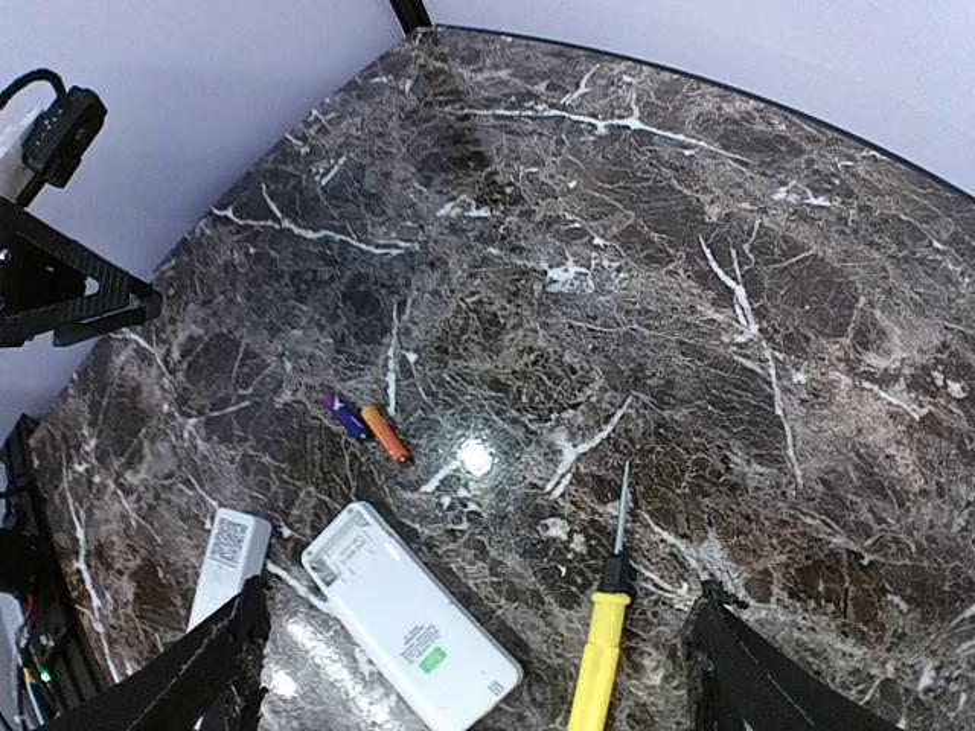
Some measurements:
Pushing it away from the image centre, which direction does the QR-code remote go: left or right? left
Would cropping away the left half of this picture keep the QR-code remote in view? no
